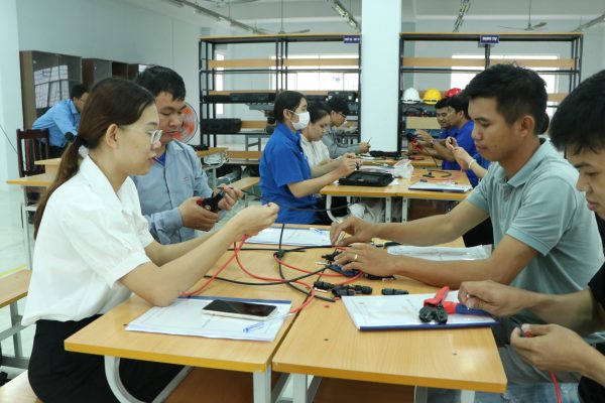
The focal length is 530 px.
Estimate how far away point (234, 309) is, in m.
1.33
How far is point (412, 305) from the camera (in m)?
1.33
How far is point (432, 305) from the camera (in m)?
1.30
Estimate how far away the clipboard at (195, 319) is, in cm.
127.7
